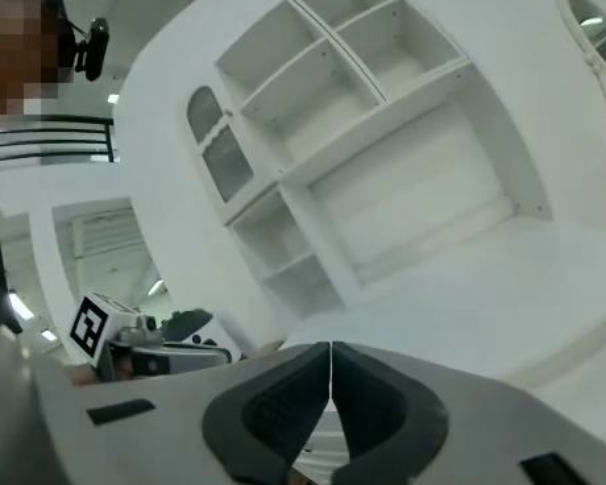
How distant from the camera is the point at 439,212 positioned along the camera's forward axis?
64.8 cm

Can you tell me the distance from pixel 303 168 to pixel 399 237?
459 millimetres

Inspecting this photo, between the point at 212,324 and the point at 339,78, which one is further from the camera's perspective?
the point at 212,324

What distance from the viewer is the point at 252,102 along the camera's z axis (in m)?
0.642

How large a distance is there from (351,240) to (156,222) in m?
1.598

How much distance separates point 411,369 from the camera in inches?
2.51

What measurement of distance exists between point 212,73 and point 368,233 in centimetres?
94.8

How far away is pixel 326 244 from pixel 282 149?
1.467ft

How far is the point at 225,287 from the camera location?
1251 mm

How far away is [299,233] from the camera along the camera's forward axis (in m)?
0.936

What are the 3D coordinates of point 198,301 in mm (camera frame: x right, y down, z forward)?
(-815, 447, 1446)

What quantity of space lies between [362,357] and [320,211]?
30.16 inches

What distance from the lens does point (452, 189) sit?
1.994ft

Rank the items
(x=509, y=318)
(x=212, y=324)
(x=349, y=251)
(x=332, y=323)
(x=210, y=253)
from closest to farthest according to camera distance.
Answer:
(x=509, y=318), (x=332, y=323), (x=349, y=251), (x=212, y=324), (x=210, y=253)

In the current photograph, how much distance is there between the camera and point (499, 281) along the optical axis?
0.308 m

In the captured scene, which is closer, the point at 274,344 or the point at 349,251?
the point at 349,251

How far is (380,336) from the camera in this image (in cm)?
42.8

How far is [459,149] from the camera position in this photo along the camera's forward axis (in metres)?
0.565

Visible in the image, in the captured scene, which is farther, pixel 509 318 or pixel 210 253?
pixel 210 253

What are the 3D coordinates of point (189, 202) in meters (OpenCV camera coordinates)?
(-0.759, -0.263, 1.242)

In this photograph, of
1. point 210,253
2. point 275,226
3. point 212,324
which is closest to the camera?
point 275,226

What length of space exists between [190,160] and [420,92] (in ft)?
4.223

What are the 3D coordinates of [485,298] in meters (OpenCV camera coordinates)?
(0.371, 0.118, 0.301)
